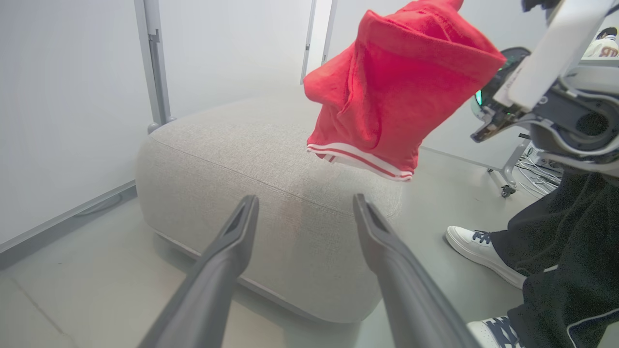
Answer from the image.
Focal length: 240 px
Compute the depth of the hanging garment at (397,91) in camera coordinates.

about 16.3 cm

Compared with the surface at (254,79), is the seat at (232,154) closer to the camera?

yes

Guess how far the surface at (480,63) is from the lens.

about 13.4 cm

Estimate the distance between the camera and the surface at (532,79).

about 14.0 cm

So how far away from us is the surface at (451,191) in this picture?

about 117.7 cm

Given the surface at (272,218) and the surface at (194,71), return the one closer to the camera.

the surface at (272,218)

